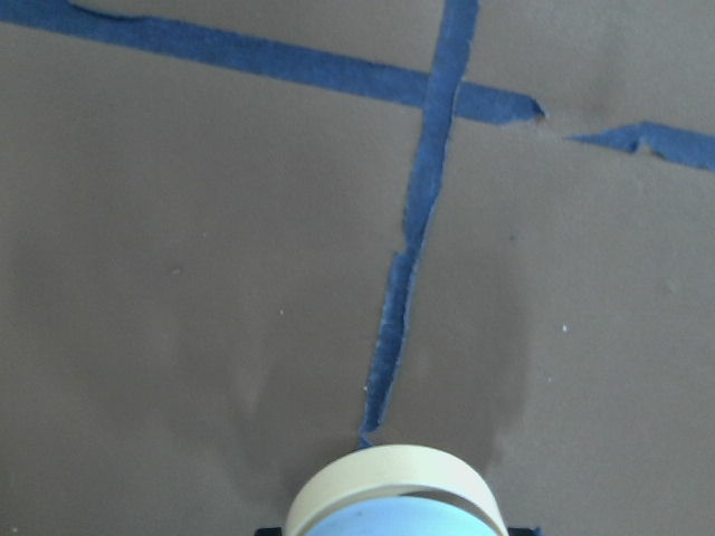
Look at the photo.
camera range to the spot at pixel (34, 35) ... 15 cm
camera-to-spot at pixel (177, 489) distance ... 17 cm
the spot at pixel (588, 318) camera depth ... 16 cm
